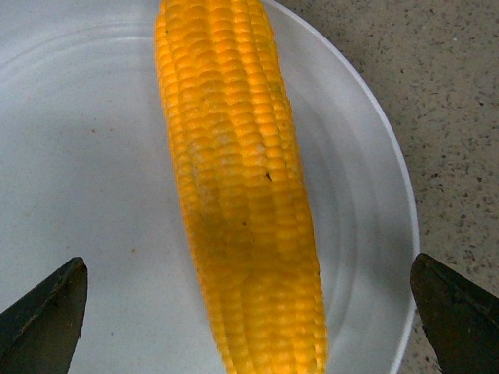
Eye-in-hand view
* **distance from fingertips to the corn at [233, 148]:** 0.05 metres
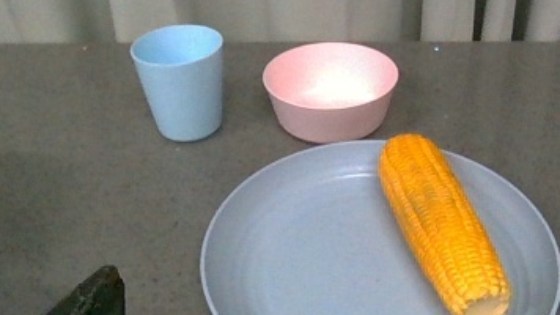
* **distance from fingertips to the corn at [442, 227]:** 0.29 metres
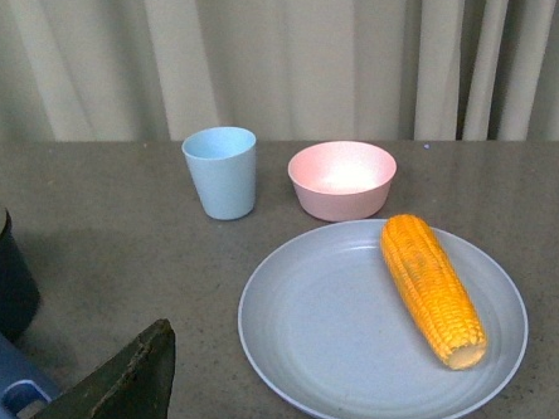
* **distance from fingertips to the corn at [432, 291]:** 0.29 metres
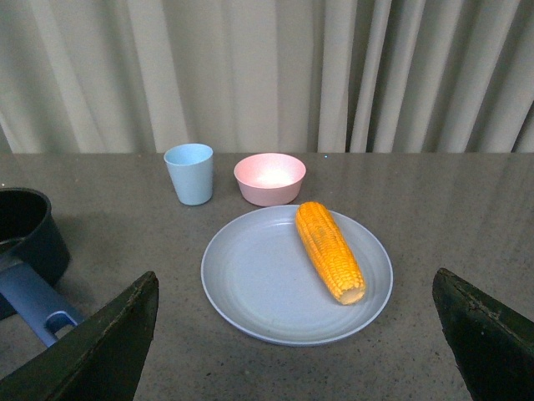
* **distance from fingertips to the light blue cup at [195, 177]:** 0.44 metres
